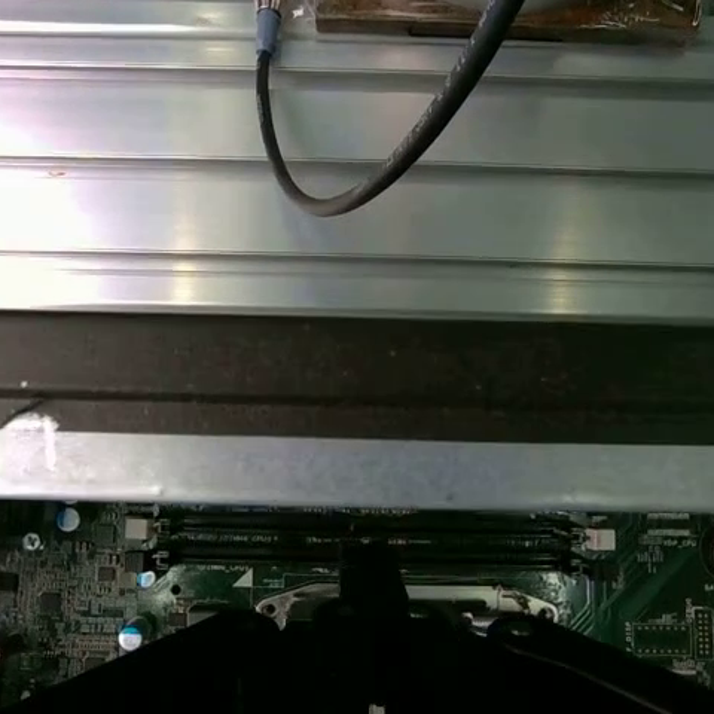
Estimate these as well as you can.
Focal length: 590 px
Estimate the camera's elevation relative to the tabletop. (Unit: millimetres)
243
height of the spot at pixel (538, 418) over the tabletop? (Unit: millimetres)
183
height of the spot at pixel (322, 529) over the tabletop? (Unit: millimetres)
35
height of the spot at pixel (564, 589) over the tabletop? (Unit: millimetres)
35
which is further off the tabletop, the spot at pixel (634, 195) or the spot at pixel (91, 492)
spot at pixel (91, 492)
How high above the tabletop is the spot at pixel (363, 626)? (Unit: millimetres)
130
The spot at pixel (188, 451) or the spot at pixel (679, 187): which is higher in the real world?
spot at pixel (188, 451)
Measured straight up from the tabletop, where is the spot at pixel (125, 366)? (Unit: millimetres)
184
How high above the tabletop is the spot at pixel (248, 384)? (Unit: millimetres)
184
